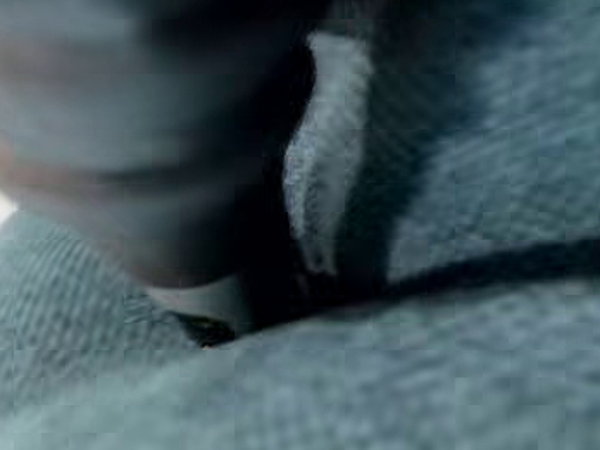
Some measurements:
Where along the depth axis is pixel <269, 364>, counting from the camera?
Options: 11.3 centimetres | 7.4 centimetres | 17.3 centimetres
7.4 centimetres
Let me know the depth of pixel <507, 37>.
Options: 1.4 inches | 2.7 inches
2.7 inches
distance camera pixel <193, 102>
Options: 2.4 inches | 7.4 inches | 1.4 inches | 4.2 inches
2.4 inches
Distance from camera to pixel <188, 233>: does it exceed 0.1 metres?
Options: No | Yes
No
